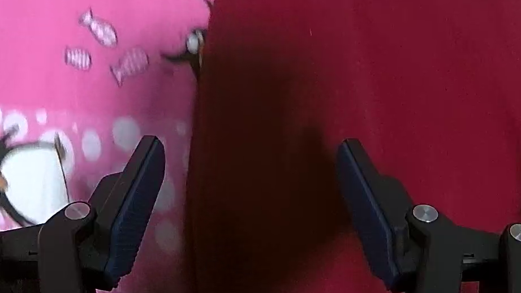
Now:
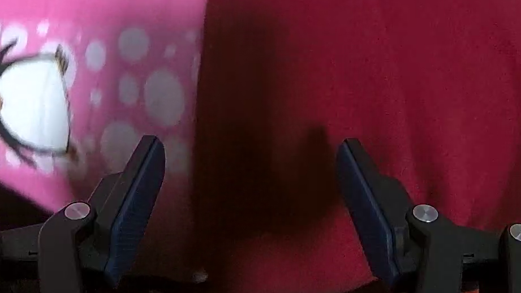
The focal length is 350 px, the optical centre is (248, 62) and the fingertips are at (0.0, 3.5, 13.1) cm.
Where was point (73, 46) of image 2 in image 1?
[70, 135]
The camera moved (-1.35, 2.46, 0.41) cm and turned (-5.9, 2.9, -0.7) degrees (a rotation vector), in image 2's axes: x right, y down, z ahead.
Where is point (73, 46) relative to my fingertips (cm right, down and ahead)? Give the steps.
In image 1: (70, 135)
Lens distortion: too large to triangulate
Depth by eye ≈ 13.6 cm
Right of the camera ≈ -7.5 cm
Down from the camera ≈ -0.7 cm
Offset = (right, down, depth) - fingertips = (-7.5, -0.7, 13.6) - (0.0, 3.5, 13.1) = (-7.5, -4.2, 0.5) cm
Is that point where the fingertips would close? no
